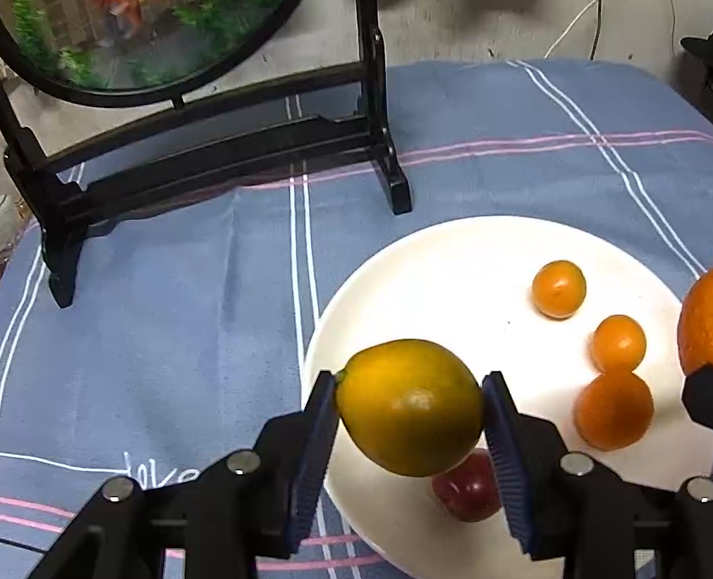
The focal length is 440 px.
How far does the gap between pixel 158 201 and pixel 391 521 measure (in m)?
0.347

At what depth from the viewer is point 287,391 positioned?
0.894 ft

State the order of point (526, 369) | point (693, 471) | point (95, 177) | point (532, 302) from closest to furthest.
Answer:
point (693, 471) < point (526, 369) < point (532, 302) < point (95, 177)

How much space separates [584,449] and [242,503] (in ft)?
0.715

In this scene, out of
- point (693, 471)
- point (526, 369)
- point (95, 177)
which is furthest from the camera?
point (95, 177)

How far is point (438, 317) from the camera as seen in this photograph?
11.28 inches

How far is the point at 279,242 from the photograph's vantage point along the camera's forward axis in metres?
0.360

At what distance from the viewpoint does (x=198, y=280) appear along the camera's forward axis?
338 mm

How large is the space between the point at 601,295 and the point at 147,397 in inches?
12.98

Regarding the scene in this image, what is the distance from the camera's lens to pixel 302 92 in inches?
13.37

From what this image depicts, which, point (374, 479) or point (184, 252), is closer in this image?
point (374, 479)

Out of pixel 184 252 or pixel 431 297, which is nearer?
pixel 431 297

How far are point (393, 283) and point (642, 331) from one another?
167 mm

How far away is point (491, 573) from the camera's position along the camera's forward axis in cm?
17.3

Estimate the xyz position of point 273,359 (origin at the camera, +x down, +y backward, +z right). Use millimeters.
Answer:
(47, -288, -57)

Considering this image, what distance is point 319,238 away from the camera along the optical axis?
36.0cm

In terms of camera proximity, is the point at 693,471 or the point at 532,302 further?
the point at 532,302

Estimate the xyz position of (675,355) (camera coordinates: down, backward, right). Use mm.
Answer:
(46, -227, 208)

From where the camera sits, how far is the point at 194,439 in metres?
0.256

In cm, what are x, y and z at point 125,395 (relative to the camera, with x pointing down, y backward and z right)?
(7.9, -28.0, -17.1)

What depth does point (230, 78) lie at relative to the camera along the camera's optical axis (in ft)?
3.099

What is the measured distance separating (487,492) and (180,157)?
1.186 ft

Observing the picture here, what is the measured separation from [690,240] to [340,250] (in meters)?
0.304
